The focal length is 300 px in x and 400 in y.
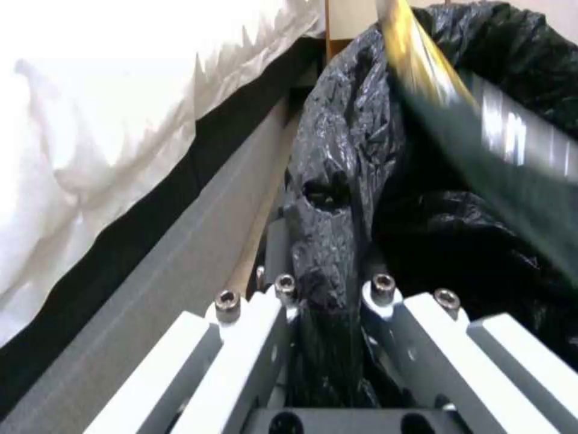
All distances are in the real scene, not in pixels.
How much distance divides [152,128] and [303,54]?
794mm

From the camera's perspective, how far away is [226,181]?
0.688 m

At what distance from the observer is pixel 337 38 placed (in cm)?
105.4

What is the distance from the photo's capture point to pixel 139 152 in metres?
0.408

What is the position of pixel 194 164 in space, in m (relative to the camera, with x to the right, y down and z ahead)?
(-0.186, -0.077, 0.585)

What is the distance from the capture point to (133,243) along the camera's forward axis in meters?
0.470

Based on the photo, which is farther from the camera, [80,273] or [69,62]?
[80,273]

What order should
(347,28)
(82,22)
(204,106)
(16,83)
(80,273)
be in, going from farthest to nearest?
1. (347,28)
2. (204,106)
3. (80,273)
4. (82,22)
5. (16,83)

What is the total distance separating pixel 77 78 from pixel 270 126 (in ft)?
2.042

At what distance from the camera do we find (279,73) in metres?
0.906

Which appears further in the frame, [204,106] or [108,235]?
[204,106]

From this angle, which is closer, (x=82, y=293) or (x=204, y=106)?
(x=82, y=293)

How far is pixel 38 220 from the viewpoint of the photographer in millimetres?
313

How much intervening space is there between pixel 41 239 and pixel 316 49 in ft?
3.583

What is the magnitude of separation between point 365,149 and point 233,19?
1.829ft

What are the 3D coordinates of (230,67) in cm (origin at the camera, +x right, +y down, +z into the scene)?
(-11.7, -22.7, 59.8)

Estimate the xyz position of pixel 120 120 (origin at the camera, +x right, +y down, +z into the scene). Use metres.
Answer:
(-0.216, -0.091, 0.375)

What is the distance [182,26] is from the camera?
455mm

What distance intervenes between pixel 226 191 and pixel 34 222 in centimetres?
39.1

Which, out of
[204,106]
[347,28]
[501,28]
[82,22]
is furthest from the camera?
[347,28]

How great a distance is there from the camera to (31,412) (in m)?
0.350

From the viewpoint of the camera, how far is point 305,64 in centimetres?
111.4

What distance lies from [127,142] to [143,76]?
72mm
